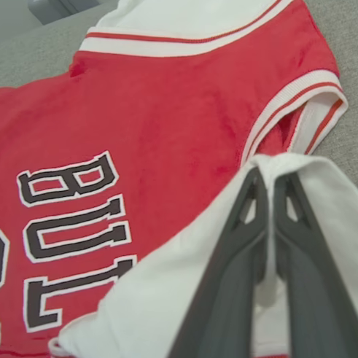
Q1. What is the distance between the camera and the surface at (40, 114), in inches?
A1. ~10.1 inches

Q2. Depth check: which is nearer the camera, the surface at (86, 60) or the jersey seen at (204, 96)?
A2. the jersey seen at (204, 96)

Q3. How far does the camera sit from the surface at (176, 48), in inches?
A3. ~9.3 inches

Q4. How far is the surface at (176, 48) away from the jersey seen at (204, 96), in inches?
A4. ~1.8 inches

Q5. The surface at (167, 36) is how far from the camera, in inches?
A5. ~9.5 inches

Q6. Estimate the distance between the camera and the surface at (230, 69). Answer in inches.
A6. ~8.3 inches

